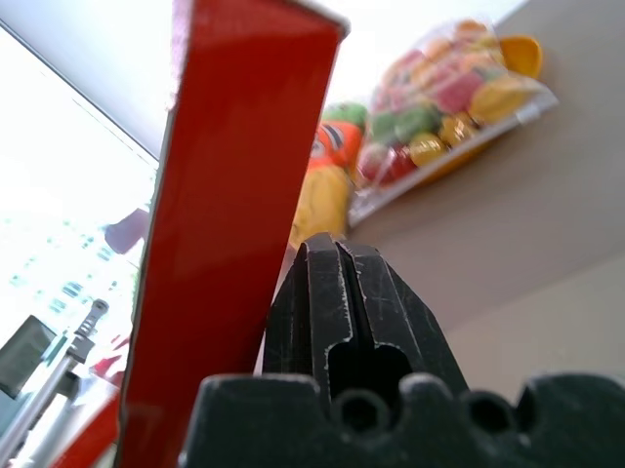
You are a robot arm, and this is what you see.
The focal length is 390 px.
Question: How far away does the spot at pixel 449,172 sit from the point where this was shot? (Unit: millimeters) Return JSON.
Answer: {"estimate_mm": 287}

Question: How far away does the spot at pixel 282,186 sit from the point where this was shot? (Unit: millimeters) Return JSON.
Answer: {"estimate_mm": 76}

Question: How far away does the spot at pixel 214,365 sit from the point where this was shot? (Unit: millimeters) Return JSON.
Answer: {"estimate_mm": 79}

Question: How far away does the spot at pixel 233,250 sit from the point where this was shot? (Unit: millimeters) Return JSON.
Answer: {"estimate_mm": 73}

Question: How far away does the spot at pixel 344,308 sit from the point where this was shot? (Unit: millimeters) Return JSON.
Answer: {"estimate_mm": 66}

